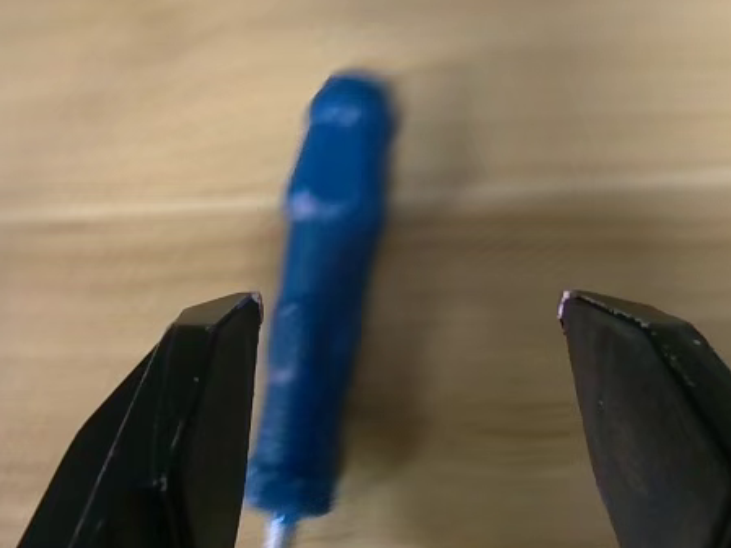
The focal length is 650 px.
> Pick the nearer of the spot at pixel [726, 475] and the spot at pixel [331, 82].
The spot at pixel [726, 475].
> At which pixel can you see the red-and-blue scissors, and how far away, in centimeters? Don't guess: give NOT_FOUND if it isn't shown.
NOT_FOUND
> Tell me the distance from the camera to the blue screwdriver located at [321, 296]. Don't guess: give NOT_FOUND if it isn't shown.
12.9 centimetres.
